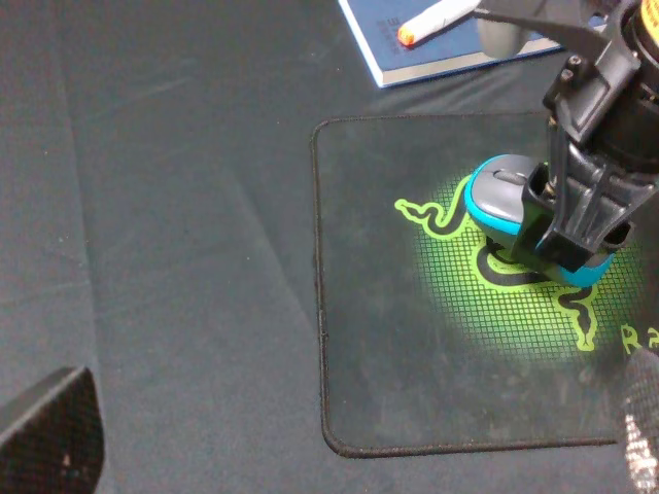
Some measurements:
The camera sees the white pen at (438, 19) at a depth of 48.8 cm.
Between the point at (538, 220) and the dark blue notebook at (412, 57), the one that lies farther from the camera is the dark blue notebook at (412, 57).
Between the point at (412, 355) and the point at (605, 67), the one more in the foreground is the point at (605, 67).
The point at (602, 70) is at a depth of 26.7 cm.
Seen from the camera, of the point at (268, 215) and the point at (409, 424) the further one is the point at (268, 215).
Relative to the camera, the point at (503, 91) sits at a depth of 48.4 cm.
